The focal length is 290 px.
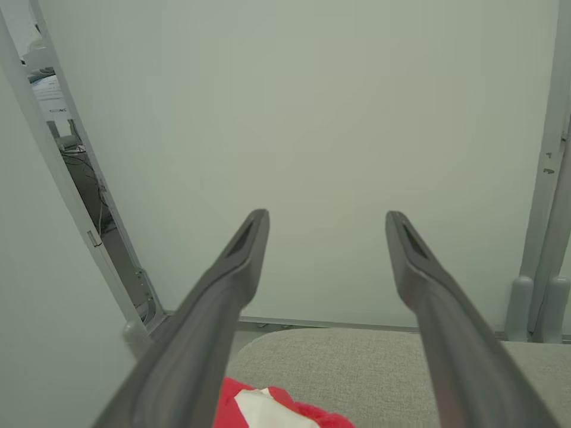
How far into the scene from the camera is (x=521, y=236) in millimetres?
512

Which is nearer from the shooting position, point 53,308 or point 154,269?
point 53,308

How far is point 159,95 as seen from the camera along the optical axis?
632 mm

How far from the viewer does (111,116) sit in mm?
694

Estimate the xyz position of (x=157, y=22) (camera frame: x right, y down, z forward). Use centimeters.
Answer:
(-24.7, -37.2, 56.8)

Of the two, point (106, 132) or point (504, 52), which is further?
point (106, 132)

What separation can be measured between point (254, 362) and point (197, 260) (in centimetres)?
46.5

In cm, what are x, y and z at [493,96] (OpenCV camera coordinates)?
(34.1, -19.4, 43.6)

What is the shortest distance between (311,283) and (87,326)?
0.46 meters

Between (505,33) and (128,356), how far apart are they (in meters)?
0.92

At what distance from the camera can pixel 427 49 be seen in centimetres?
44.1

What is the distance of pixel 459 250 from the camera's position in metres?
0.56

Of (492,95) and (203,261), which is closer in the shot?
(492,95)

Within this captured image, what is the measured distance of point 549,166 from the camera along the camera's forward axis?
449 mm

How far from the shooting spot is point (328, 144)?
56.1 cm

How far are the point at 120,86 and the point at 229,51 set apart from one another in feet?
0.91

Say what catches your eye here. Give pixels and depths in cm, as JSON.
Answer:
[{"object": "red garment", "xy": [291, 413], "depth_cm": 22.5}]

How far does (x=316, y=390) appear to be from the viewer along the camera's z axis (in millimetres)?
318
